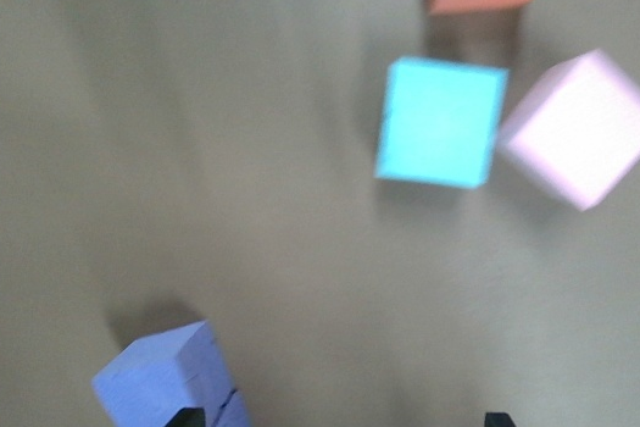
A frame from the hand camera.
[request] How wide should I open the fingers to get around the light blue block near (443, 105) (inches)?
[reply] About 2.4 inches, judging by the image.
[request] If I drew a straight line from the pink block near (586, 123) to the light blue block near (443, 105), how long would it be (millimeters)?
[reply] That's roughly 78 millimeters.
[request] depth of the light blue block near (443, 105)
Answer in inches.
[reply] About 10.0 inches.
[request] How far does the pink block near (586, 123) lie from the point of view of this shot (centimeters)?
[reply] Roughly 25.2 centimeters.
